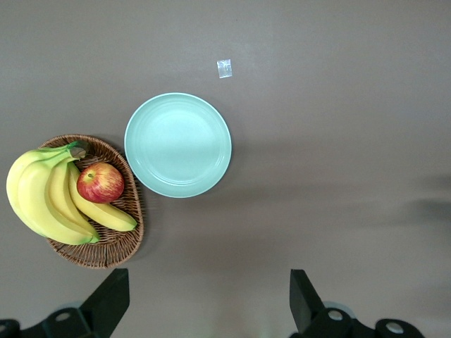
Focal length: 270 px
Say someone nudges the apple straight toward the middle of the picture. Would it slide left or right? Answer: right
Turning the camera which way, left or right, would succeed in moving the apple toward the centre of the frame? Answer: left
